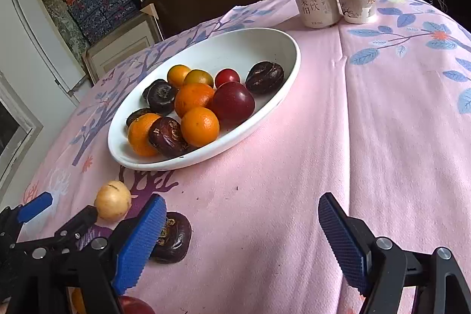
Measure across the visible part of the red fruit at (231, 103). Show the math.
Physical size ≈ 3.6 cm
Edge pixels: (215, 114), (249, 92)
Size in pixels = √((249 - 215)² + (114 - 92)²) = 40 px
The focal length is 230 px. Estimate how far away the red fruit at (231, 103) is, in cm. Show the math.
Depth = focal length × physical size / size in pixels = 230 × 3.6 / 40 = 20.7 cm
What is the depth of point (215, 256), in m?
0.149
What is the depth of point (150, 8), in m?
1.022
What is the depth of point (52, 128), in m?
1.058
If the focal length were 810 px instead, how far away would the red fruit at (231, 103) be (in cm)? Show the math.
Depth = focal length × physical size / size in pixels = 810 × 3.6 / 40 = 72.9 cm
